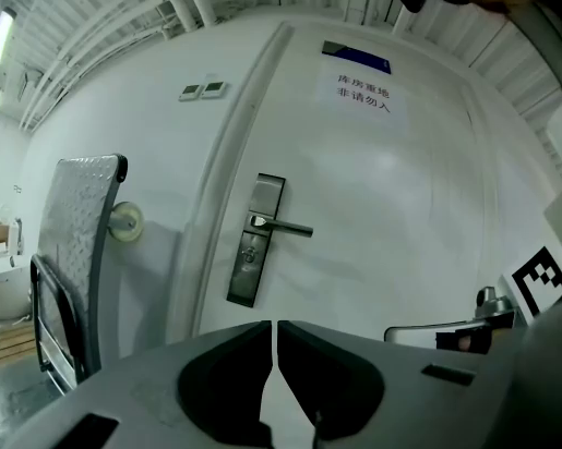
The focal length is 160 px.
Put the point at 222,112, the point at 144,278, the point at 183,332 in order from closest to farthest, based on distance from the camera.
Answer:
the point at 183,332
the point at 144,278
the point at 222,112

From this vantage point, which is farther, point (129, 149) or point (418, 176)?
point (129, 149)

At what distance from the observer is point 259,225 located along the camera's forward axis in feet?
1.072

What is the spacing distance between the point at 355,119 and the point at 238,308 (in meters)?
0.611

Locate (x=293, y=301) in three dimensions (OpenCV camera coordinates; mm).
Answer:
(30, 181, 363)

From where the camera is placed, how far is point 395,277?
1.187ft

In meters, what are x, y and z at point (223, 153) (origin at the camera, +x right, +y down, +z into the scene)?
(-0.160, -0.205, 0.435)

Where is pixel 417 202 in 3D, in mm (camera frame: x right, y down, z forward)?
(375, -68, 389)

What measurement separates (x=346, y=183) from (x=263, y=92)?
394mm

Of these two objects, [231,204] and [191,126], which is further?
[191,126]

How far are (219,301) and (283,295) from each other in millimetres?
159

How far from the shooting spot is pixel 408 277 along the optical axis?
14.18 inches

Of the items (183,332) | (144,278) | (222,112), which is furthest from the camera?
(222,112)

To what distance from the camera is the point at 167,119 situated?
496mm

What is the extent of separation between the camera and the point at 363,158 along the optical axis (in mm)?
409

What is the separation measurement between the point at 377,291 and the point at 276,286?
0.249 metres

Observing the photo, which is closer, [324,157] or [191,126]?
[324,157]

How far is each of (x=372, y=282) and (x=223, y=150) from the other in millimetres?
527

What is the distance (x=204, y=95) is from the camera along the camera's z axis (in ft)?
1.625

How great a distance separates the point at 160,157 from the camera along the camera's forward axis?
0.470 metres

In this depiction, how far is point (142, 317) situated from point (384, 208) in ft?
2.623

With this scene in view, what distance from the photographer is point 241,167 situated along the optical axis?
0.413 metres

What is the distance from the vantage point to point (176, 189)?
1.460 ft
